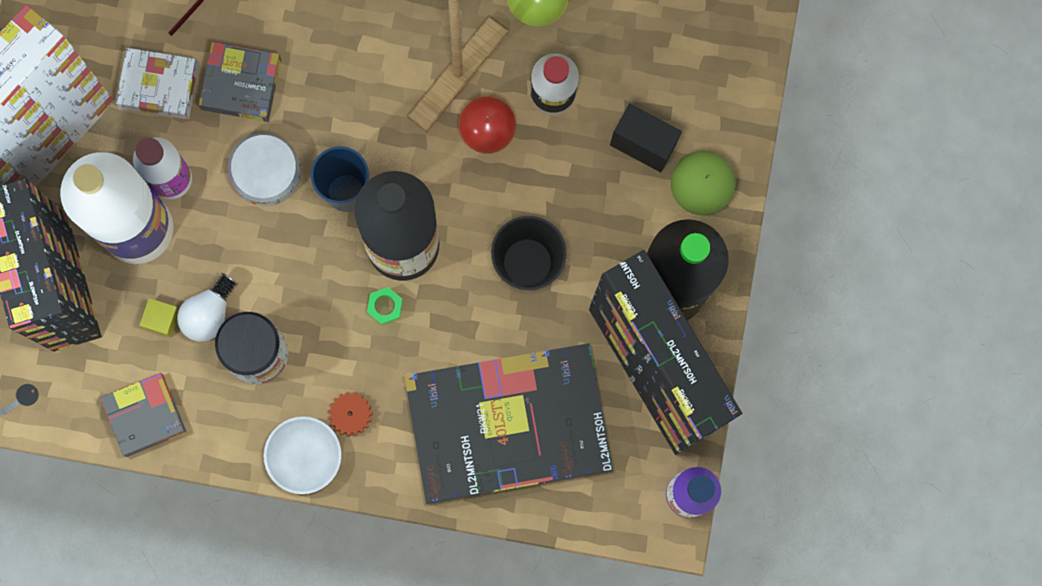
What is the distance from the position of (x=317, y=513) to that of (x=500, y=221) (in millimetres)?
883

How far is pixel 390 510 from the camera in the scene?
2.423m

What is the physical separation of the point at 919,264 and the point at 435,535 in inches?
34.64

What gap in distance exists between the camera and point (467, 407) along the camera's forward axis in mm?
2415

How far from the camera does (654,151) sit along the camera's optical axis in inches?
94.85

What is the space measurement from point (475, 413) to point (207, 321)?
0.332 meters

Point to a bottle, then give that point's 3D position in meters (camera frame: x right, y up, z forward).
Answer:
(553, 84), at (0.039, 0.244, 2.390)

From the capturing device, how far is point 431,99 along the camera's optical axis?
248.1 cm

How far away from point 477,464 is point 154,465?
384 millimetres

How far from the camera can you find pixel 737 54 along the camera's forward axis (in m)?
2.508

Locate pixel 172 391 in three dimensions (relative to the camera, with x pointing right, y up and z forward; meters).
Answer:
(-0.415, -0.118, 2.438)

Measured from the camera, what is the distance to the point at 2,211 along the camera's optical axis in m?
2.231

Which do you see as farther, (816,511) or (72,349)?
(816,511)

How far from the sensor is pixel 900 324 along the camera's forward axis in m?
3.243

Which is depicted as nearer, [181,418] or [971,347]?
[181,418]

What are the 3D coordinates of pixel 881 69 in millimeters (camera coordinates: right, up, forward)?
(581, 361, 3301)

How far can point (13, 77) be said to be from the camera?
217.8cm
